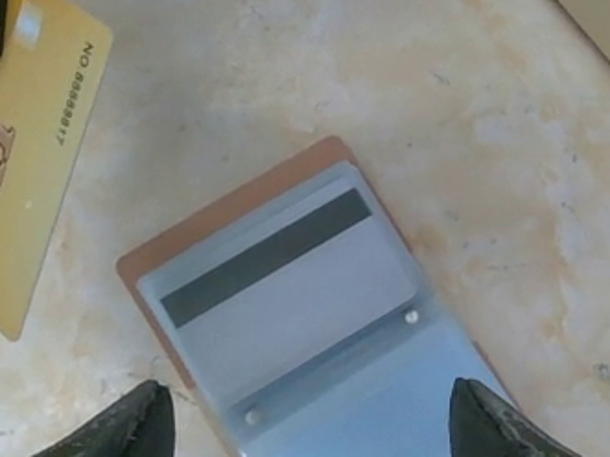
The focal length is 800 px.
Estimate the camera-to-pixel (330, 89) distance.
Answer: About 34.3 centimeters.
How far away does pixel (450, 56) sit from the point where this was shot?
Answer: About 34.7 centimeters.
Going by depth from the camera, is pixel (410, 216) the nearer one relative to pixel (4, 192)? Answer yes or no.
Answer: No.
